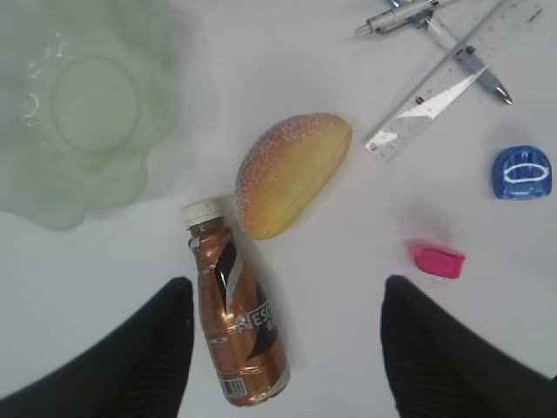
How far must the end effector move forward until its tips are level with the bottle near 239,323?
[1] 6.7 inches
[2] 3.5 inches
1
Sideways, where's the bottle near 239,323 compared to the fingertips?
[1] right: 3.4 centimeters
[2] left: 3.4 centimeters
2
